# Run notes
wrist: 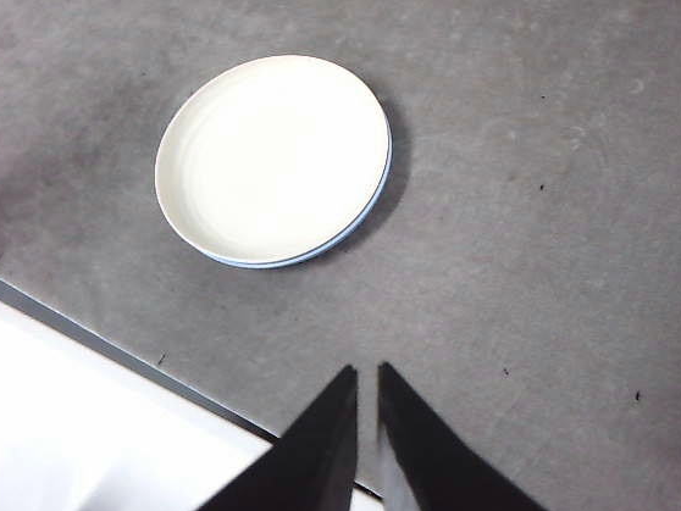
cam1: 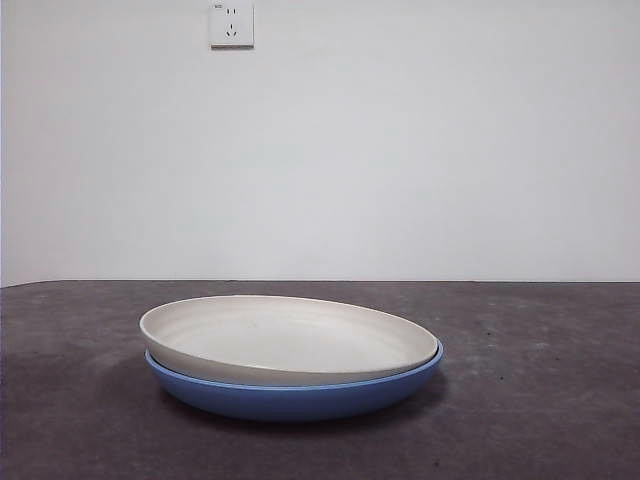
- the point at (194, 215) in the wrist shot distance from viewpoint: 47.7 centimetres
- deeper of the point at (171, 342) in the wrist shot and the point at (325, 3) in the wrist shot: the point at (325, 3) in the wrist shot
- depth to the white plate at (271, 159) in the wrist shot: 49.5 centimetres
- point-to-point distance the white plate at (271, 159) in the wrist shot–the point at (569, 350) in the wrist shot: 29.3 centimetres
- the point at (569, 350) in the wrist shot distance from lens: 36.8 centimetres
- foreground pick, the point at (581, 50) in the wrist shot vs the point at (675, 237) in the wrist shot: the point at (675, 237) in the wrist shot
